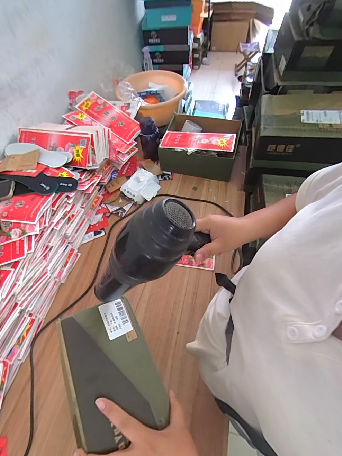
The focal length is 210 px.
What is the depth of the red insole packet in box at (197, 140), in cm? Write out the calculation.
Endpoints: (161, 140), (235, 143)
Actual size ≈ 30.6 cm
Size in the image = √((235 - 161)² + (143 - 140)²) = 74 px
Distance from the camera = focal length × actual size / size in the image = 210 × 30.6 / 74 = 86.8 cm
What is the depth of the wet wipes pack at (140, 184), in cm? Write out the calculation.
Endpoints: (152, 173), (127, 197)
Actual size ≈ 14.7 cm
Size in the image = √((152 - 127)² + (197 - 173)²) = 35 px
Distance from the camera = focal length × actual size / size in the image = 210 × 14.7 / 35 = 88.2 cm
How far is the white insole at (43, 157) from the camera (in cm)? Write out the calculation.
Endpoints: (6, 147), (67, 162)
Actual size ≈ 22.6 cm
Size in the image = √((67 - 6)² + (162 - 147)²) = 63 px
Distance from the camera = focal length × actual size / size in the image = 210 × 22.6 / 63 = 75.3 cm
